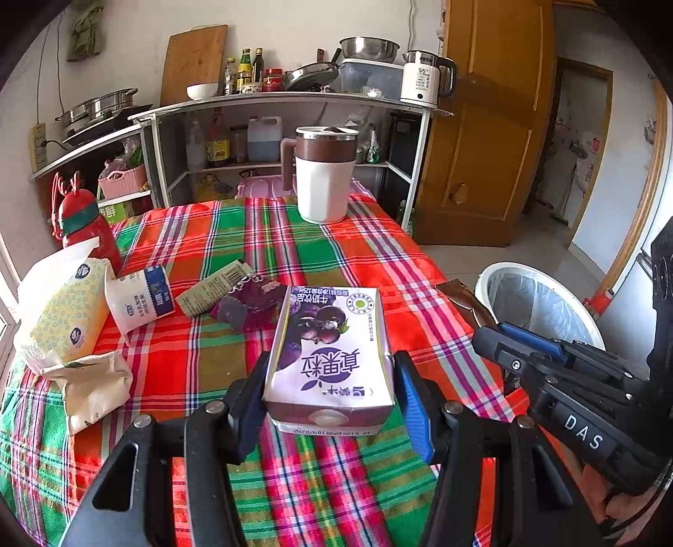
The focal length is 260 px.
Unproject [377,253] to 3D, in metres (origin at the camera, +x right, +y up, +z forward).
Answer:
(0.055, 0.045, 0.317)

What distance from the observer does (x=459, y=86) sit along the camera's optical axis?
29.85 inches

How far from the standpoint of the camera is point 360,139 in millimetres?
1048

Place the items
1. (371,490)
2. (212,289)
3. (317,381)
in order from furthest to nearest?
(212,289), (371,490), (317,381)

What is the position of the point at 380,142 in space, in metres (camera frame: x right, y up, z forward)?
(0.250, 0.765, 1.179)

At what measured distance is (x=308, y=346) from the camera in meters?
0.108

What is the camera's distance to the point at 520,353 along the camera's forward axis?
0.342ft

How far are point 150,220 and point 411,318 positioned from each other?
40.7cm

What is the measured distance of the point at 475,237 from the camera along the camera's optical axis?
1.338 metres

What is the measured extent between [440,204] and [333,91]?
0.756 meters

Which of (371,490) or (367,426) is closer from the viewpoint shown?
(367,426)

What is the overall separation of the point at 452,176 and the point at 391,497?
4.240ft

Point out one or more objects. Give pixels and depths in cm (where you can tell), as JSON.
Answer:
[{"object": "tissue pack", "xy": [63, 311]}, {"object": "white jug", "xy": [324, 176], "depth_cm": 31.4}, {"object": "beige wrapper", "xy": [212, 286], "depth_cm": 22.5}, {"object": "crumpled bag", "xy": [94, 387]}, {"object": "plaid tablecloth", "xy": [260, 240], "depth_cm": 32.0}, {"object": "purple wrapper", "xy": [252, 303], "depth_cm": 18.6}]

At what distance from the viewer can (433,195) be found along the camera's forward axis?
44.86 inches

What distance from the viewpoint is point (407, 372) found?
9.7 cm

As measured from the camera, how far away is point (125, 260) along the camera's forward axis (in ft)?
0.904

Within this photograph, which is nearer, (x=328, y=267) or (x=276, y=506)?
(x=276, y=506)

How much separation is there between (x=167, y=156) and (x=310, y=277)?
919mm
